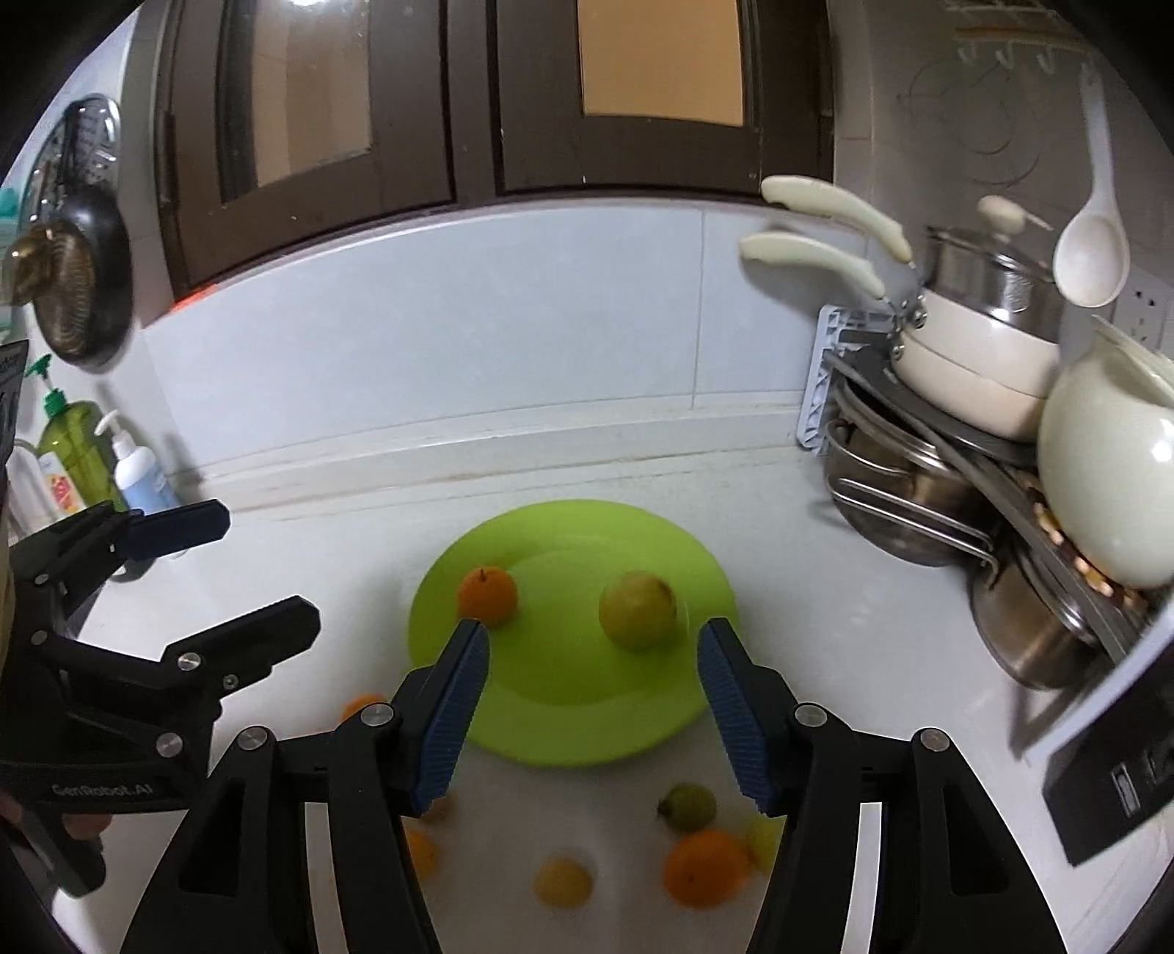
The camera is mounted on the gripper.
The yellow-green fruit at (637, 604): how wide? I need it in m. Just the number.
0.05
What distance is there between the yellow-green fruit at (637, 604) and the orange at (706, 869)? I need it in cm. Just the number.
15
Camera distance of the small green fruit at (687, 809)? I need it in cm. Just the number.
18
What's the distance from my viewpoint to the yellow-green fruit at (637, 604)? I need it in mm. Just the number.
259
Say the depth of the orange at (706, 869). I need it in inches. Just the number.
6
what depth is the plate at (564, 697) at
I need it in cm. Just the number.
25
